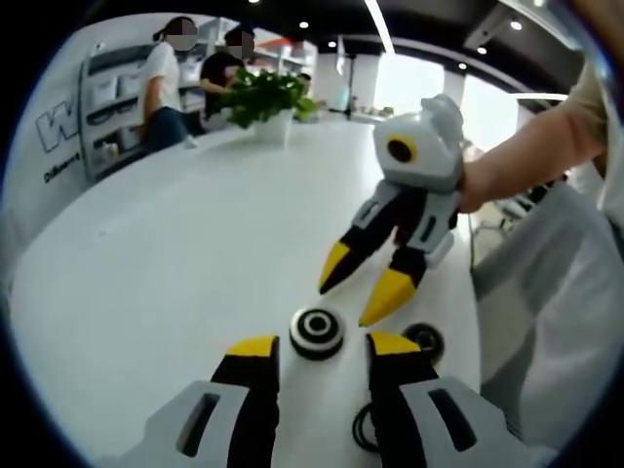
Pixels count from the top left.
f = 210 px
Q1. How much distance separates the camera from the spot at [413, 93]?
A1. Approximately 3.505m.

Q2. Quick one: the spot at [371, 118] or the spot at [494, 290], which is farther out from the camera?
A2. Farther: the spot at [371, 118]

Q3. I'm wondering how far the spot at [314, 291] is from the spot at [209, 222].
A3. Approximately 0.192m.

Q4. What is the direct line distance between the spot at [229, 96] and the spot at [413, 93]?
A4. Somewhere around 4.816m.

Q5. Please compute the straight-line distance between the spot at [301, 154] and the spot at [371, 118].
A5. 2.979m

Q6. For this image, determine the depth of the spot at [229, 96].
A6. Approximately 0.536m.

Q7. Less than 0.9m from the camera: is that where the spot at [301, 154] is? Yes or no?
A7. yes

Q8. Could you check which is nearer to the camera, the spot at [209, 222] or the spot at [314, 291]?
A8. That's the spot at [314, 291].

